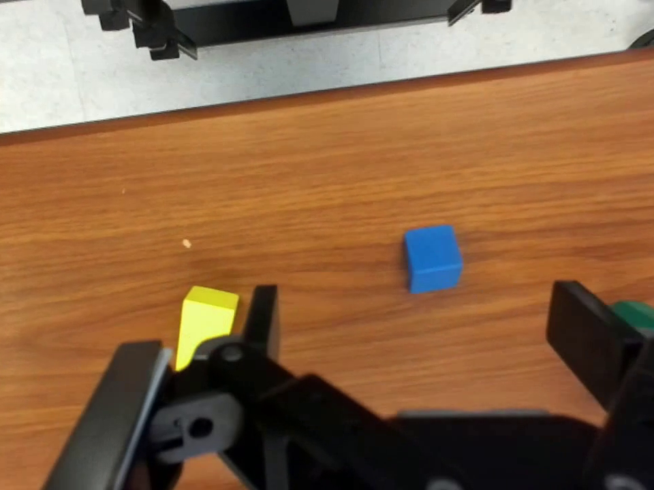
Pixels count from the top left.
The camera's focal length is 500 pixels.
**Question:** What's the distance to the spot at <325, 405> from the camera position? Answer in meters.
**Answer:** Approximately 0.090 meters.

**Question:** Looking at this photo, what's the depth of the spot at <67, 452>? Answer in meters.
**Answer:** Approximately 0.084 meters.

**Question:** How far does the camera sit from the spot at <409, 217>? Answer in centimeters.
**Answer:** Approximately 31.9 centimeters.

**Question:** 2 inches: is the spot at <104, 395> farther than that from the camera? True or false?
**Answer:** True.

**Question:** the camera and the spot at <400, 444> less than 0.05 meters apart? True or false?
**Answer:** False.

